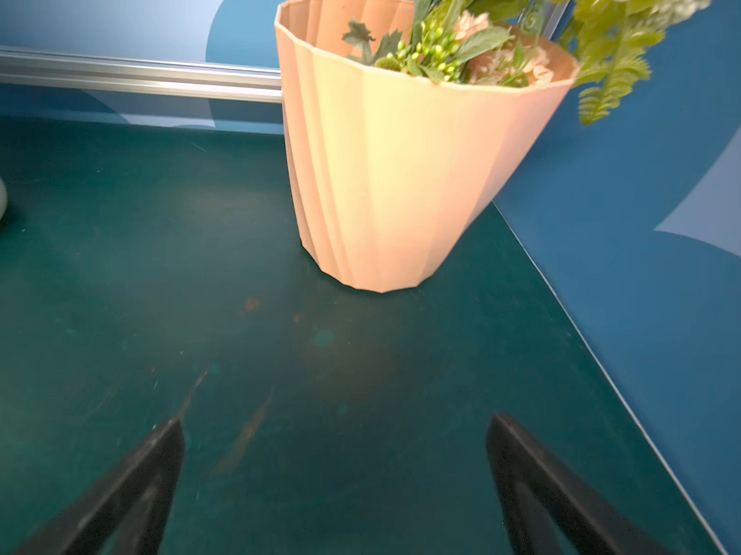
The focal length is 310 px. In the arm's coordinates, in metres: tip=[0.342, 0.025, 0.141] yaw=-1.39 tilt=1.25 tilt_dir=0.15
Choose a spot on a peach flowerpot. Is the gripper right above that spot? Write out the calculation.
Peach flowerpot: at (407, 151)
Spot straight below the gripper: (300, 505)
Error right in the picture ≈ 0.045 m
Error up in the picture ≈ 0.128 m
Picture right, in the arm's axes = (cos(yaw), sin(yaw)) = (cos(-1.39), sin(-1.39)) = (0.180, -0.984)
Picture up, in the arm's axes = (-sin(yaw), cos(yaw)) = (0.984, 0.180)
Move = error right × picture right + error up × picture up = 0.045 × (0.180, -0.984) + 0.128 × (0.984, 0.180) = (0.134, -0.021) m
New position = tip + move = (0.342, 0.025) + (0.134, -0.021) = (0.476, 0.004) m
Length of the move = √(0.134² + (-0.021)²) = 0.136 m
Lined up (within 0.02 m)? 0.136 ≥ 0.02, so no
